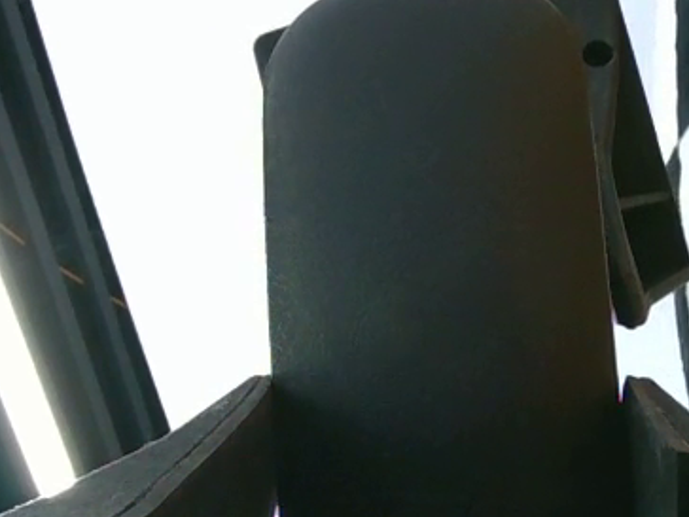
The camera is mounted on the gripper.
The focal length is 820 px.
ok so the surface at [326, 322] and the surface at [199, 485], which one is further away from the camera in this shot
the surface at [326, 322]
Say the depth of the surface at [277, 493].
approx. 138 millimetres
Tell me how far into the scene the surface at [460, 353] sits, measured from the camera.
approx. 122 millimetres
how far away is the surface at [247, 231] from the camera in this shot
approx. 1005 millimetres
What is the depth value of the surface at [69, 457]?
approx. 2983 millimetres
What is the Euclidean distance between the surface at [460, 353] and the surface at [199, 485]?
approx. 42 millimetres
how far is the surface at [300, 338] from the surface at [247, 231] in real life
approx. 878 millimetres
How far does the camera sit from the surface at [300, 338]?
approx. 134 millimetres
